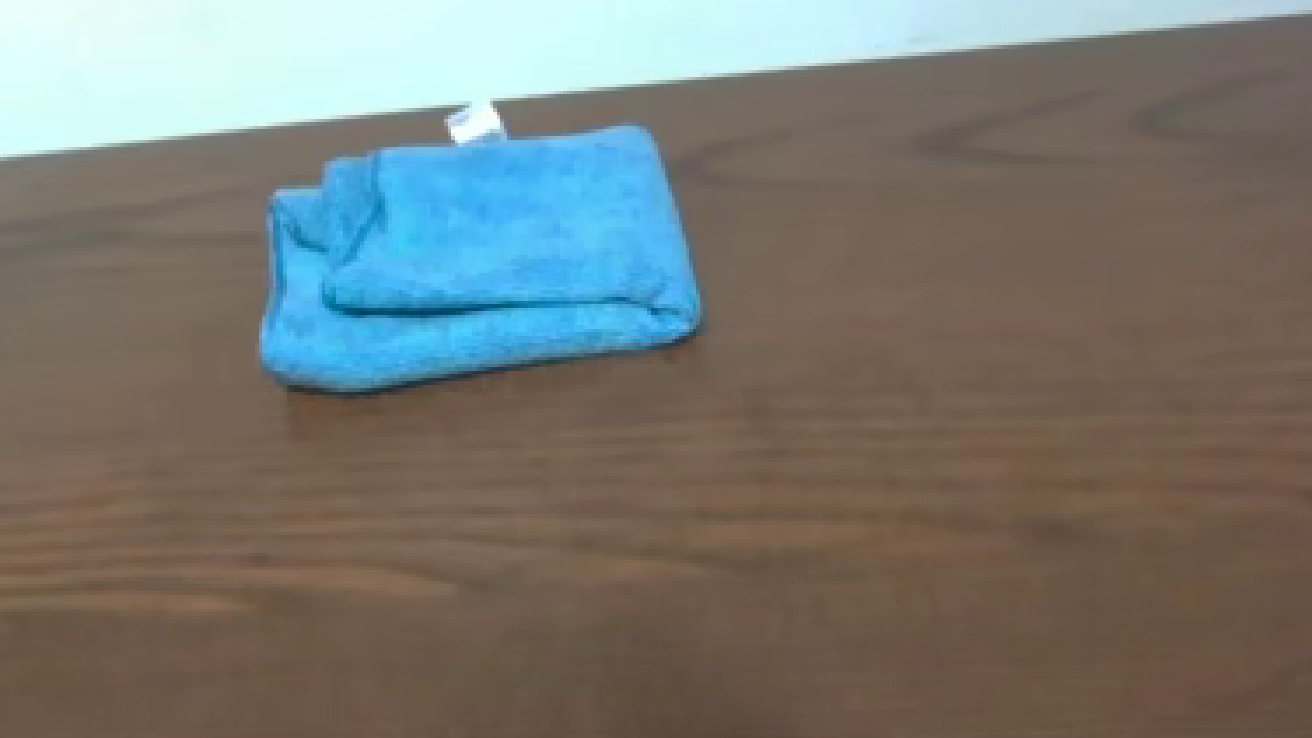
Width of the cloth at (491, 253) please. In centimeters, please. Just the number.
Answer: 15.3
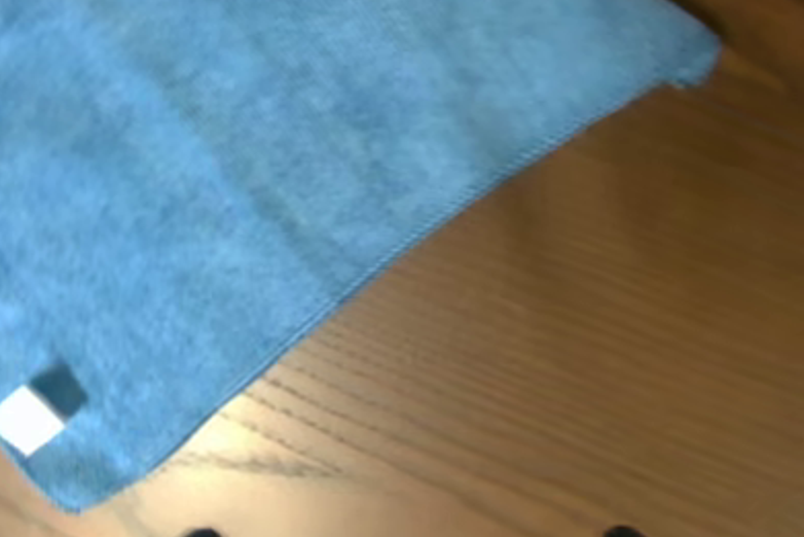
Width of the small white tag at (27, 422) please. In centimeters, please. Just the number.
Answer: 2.2
